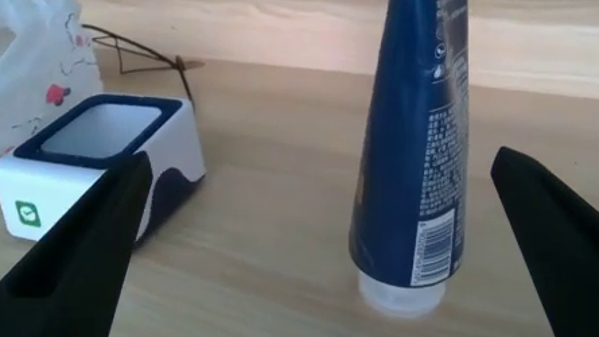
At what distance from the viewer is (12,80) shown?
39.8cm

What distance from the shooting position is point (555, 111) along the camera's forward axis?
0.454m

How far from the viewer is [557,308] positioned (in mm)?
90

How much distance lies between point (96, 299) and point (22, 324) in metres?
0.018

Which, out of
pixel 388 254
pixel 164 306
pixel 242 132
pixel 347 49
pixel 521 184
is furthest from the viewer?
pixel 347 49

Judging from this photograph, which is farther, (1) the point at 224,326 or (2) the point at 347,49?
(2) the point at 347,49

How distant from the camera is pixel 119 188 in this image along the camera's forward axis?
101 mm

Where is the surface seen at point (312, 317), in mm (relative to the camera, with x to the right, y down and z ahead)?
(7, 81, 238)

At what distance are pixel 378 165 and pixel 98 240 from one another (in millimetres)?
120

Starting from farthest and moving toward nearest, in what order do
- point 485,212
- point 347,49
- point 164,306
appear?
point 347,49 > point 485,212 > point 164,306

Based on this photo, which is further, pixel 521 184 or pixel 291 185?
pixel 291 185

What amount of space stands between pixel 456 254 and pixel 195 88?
444mm

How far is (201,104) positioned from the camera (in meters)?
0.524

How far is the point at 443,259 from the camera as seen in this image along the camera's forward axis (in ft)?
0.664

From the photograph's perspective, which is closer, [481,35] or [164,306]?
[164,306]

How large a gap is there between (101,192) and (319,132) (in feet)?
1.154

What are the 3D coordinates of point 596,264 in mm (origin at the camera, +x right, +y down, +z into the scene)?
(55, 18, 81)

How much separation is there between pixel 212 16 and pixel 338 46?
20.0 cm

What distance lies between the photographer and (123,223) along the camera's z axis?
0.098 metres

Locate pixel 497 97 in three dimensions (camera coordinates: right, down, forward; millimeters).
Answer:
(218, -78, 488)

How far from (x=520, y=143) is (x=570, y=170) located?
53 mm

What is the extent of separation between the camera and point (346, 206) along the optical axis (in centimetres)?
32.6

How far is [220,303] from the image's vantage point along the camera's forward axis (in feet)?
0.819
